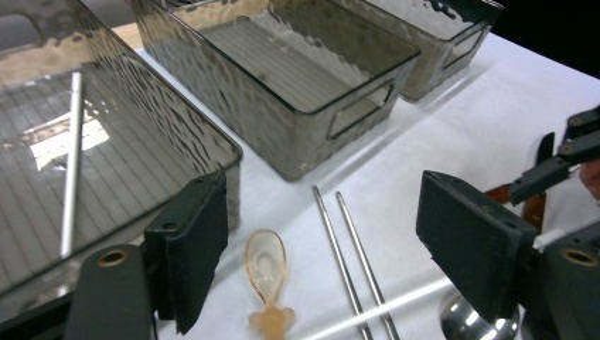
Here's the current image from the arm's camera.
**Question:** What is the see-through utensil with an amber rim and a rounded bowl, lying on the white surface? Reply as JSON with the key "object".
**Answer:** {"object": "spoon"}

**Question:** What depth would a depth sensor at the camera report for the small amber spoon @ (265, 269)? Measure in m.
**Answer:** 0.210 meters

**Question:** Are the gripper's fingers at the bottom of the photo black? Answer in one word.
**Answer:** Yes

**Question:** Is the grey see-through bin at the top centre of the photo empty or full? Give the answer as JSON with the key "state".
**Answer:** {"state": "empty"}

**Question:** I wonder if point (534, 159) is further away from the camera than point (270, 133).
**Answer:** yes

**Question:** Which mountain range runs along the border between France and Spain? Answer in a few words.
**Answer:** The Pyrenees

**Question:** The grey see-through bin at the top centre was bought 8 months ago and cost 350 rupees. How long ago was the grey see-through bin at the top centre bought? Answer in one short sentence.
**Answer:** It was bought 8 months ago.

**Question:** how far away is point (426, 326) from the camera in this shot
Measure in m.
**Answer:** 0.199 meters

